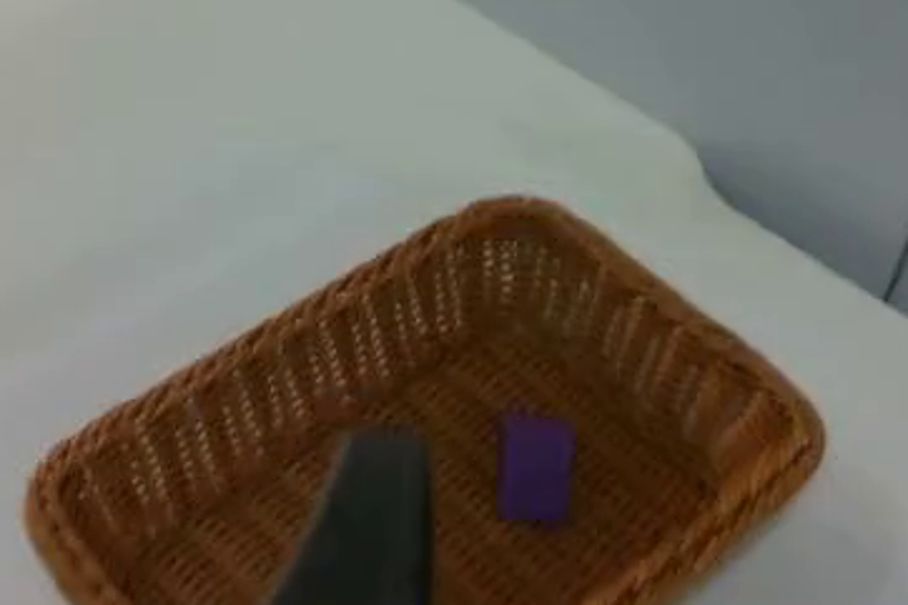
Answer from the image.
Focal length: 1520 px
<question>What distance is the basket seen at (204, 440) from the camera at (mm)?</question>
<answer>645 millimetres</answer>
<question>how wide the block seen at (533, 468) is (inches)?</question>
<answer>1.2 inches</answer>
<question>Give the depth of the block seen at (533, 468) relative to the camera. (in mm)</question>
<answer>656 millimetres</answer>
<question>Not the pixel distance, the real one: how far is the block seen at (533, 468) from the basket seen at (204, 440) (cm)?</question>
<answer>14.1 centimetres</answer>
